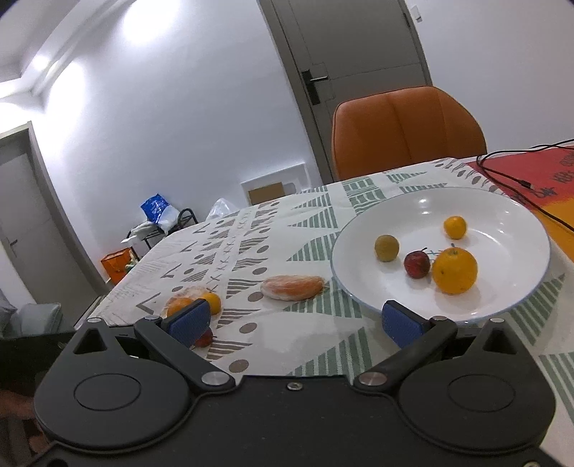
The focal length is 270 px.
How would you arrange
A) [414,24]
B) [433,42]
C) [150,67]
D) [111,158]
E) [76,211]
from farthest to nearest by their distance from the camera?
1. [76,211]
2. [111,158]
3. [150,67]
4. [414,24]
5. [433,42]

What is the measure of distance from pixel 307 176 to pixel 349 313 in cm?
157.5

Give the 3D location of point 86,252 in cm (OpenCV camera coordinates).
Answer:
(-215.4, 16.0, 215.5)

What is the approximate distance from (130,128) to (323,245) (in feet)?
6.805

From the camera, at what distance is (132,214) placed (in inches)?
79.92

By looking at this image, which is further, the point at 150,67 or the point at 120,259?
the point at 120,259

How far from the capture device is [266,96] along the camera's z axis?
1525 mm

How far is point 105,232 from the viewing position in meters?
2.153

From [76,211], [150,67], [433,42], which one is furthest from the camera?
[76,211]

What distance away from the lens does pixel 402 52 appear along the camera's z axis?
4.201ft

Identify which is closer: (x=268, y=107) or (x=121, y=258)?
(x=268, y=107)

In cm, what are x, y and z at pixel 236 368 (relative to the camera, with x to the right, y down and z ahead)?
(-4.9, 11.0, 20.3)

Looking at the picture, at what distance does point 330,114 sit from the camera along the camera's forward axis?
1.539 meters

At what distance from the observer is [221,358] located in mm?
218

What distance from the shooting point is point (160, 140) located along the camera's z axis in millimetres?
1715

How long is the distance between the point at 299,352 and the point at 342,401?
0.530 ft

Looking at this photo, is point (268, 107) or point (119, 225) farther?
point (119, 225)

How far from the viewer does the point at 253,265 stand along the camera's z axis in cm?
34.2

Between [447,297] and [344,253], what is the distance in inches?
4.07

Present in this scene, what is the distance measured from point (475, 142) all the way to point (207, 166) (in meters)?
1.658

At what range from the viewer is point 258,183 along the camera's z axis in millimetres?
1768

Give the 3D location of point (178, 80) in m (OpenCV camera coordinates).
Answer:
(-0.809, -1.081, 1.494)

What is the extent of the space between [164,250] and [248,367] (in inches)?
16.50
